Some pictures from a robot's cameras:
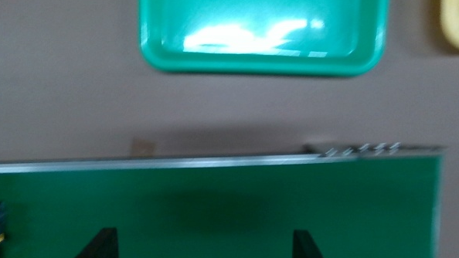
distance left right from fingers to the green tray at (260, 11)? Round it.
0.05 m right.
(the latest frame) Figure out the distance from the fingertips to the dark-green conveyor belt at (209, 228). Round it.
~0.13 m.
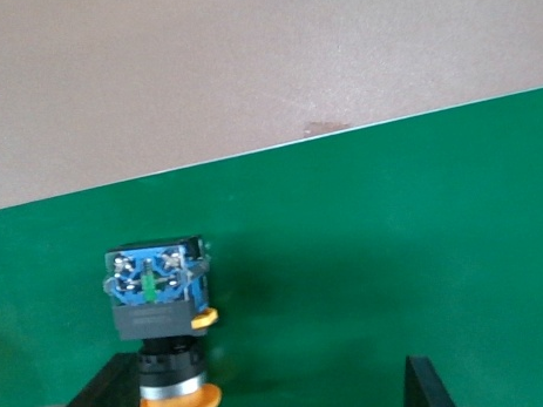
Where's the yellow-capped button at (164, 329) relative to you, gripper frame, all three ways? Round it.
0.04 m left, then 0.01 m up, then 0.01 m forward.
